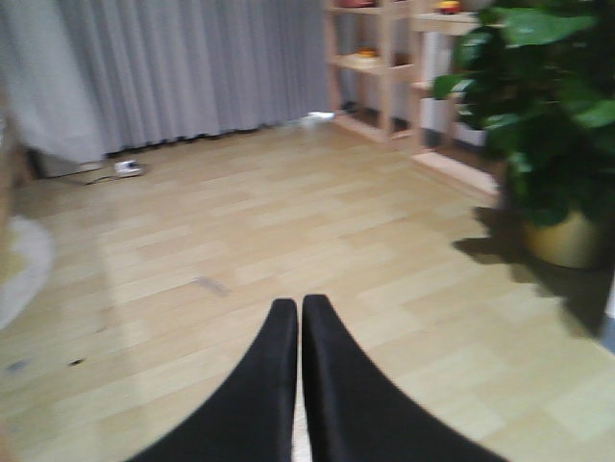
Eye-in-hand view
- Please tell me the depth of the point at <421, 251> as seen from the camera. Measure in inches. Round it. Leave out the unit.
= 69
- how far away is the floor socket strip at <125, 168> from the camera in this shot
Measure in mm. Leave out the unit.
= 2878
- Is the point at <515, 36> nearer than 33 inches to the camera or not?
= No.
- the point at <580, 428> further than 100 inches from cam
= No.
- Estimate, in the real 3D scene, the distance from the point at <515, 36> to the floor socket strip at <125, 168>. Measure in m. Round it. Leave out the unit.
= 2.29
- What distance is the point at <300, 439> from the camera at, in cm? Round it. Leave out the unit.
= 117
